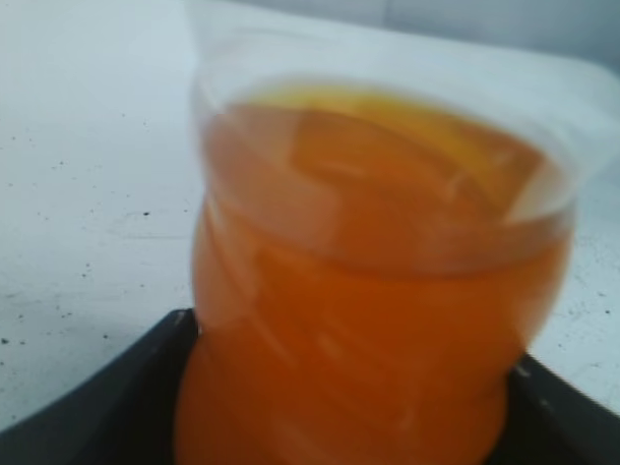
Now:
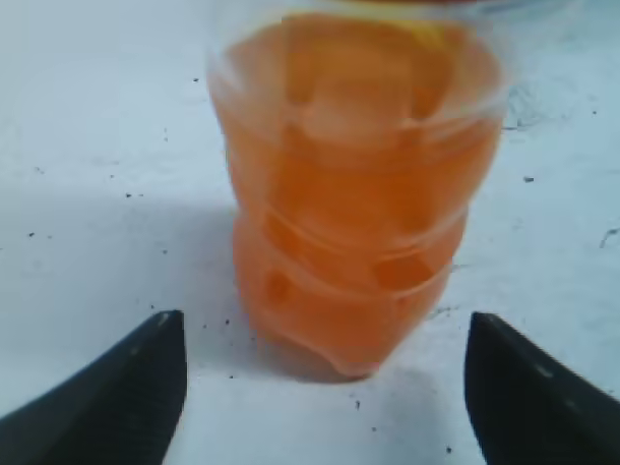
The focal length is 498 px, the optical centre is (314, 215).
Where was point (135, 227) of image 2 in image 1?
[18, 351]
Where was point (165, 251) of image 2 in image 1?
[44, 391]
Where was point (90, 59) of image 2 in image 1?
[54, 157]
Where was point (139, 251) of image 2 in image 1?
[9, 386]
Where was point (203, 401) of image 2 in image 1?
out of view
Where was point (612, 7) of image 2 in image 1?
out of view
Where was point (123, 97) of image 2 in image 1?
[73, 198]
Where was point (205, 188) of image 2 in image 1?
[131, 313]
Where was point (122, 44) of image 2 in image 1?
[95, 148]
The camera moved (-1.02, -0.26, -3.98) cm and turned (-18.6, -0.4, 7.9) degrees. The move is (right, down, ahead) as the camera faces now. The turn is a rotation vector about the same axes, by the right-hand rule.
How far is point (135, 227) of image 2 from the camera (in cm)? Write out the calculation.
Match in image 1: (18, 351)
Lens distortion: small
Corrected for the turn = (18, 351) rotated by (18.6, 0.4, -7.9) degrees = (46, 223)
Disparity in x = 46 − 135 = -89 px
Pixels from centre = 46 − 314 = -268 px
Depth = (focal length × move right − pixels from centre × move ahead) ÷ disparity = (498 × (-1.02) − (-268) × (-3.98)) ÷ (-89) = (-507.96 − 1066.64) ÷ (-89) = -1574.6 ÷ (-89) = 17.7 cm
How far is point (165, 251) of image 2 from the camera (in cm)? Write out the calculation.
Match in image 1: (44, 391)
Lens distortion: small
Corrected for the turn = (44, 391) rotated by (18.6, 0.4, -7.9) degrees = (81, 255)
Disparity in x = 81 − 165 = -84 px
Pixels from centre = 81 − 314 = -233 px
Depth = (focal length × move right − pixels from centre × move ahead) ÷ disparity = (498 × (-1.02) − (-233) × (-3.98)) ÷ (-84) = (-507.96 − 927.34) ÷ (-84) = -1435.3 ÷ (-84) = 17.1 cm
